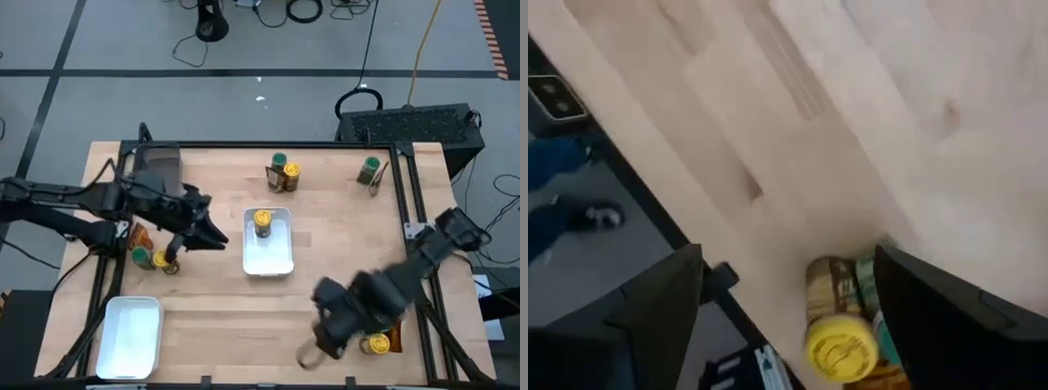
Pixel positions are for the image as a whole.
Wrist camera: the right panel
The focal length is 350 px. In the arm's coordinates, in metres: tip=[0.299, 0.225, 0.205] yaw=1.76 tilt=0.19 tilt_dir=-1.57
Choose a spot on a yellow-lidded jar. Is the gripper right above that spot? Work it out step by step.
Yellow-lidded jar: pixel (838, 345)
Spot straight below the gripper: (813, 143)
Gap right in the picture ≈ 0.026 m
Gap up in the picture ≈ -0.117 m
Picture right, in the arm's axes = (cos(yaw), sin(yaw)) = (cos(1.76), sin(1.76)) = (-0.188, 0.982)
Picture up, in the arm's axes = (-sin(yaw), cos(yaw)) = (-0.982, -0.188)
Move = gap right · picture right + gap up · picture up = 0.026 · (-0.188, 0.982) + (-0.117) · (-0.982, -0.188) = (0.110, 0.048) m
Target = tip + move = (0.299, 0.225) + (0.110, 0.048) = (0.409, 0.273) m
Length of the move = √(0.110² + 0.048²) = 0.120 m
Lined up (within 0.02 m)? 0.120 ≥ 0.02, so no
